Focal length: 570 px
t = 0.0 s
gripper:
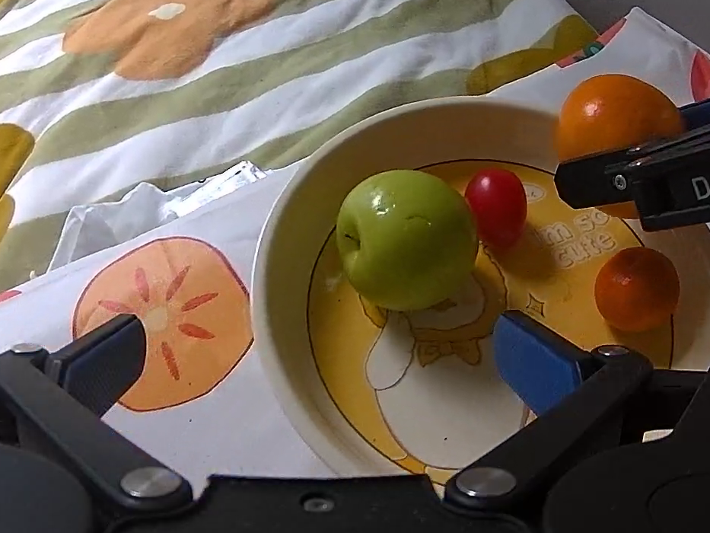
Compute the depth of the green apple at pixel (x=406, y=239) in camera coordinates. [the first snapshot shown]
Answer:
20.5 cm
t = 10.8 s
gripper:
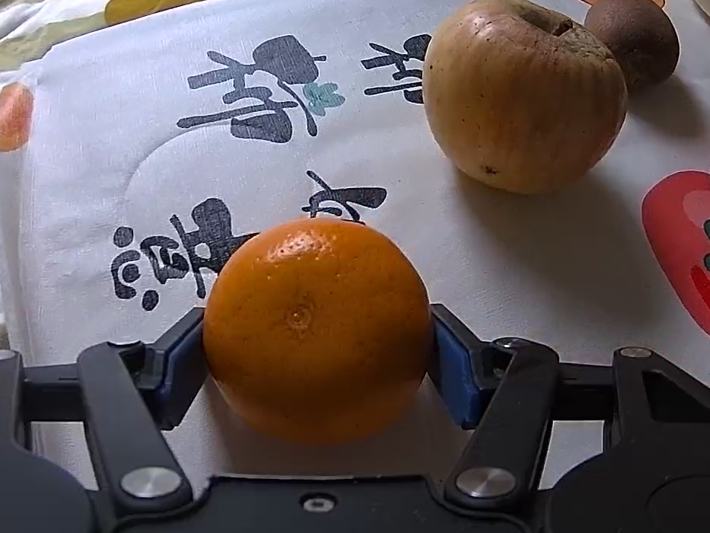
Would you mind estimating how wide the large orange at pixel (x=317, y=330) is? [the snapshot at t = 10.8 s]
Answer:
5.3 cm
